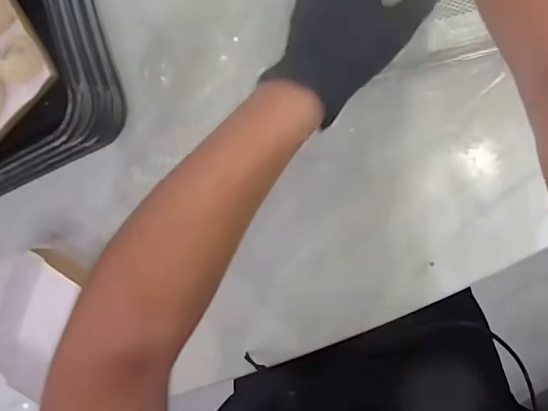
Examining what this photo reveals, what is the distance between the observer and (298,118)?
0.310 meters

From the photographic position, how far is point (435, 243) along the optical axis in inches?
20.60

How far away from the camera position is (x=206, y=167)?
0.312m

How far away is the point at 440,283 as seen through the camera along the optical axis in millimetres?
530

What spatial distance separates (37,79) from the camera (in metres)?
0.330

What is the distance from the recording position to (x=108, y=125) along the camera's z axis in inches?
17.05

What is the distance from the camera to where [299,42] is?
0.328 metres

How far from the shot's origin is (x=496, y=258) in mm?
520

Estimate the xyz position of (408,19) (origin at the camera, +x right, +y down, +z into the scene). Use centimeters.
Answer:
(8.8, -12.4, 31.0)

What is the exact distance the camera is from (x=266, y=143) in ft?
1.005
